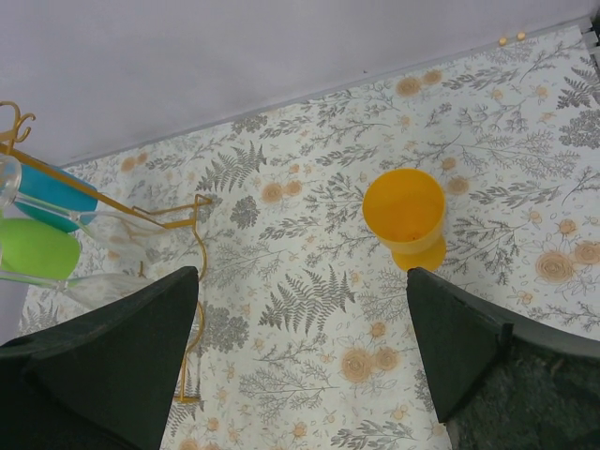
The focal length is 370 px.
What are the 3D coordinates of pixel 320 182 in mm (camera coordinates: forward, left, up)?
(617, -28, 79)

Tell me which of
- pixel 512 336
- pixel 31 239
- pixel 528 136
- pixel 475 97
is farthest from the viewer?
pixel 475 97

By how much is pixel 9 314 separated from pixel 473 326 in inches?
39.31

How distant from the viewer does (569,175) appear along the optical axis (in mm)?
479

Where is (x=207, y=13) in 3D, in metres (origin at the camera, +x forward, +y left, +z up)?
(0.539, 0.142, 0.320)

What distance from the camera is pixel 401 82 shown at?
2.046ft

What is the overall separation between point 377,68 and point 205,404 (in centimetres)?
62.4

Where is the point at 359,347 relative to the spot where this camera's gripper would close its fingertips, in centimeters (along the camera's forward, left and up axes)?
(35.6, -7.8, -14.4)

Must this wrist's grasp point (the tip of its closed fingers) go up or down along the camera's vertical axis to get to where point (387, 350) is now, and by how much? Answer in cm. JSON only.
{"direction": "down", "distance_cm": 14.4}

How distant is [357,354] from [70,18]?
0.645 metres

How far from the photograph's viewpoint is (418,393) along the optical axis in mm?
461

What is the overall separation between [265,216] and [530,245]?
1.301 ft

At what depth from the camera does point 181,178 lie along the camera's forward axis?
741mm

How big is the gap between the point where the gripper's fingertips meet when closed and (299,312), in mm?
419

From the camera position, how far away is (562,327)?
42.8 cm

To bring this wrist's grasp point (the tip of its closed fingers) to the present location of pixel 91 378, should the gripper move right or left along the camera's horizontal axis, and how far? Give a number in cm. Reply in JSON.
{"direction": "left", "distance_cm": 4.4}

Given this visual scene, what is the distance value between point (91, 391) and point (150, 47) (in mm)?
647

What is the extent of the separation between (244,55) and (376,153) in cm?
27.6

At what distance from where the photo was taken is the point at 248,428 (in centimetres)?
52.5

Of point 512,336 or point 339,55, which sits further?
point 339,55

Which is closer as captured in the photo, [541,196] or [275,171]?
[541,196]

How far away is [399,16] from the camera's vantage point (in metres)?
0.548

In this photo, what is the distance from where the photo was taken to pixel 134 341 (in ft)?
0.309

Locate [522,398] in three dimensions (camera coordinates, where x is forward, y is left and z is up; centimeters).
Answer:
(7.1, -4.3, -3.3)

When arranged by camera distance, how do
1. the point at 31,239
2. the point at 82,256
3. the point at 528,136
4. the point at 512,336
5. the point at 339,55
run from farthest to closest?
1. the point at 82,256
2. the point at 339,55
3. the point at 528,136
4. the point at 31,239
5. the point at 512,336

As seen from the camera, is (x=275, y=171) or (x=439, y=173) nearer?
(x=439, y=173)

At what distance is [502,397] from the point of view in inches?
3.05
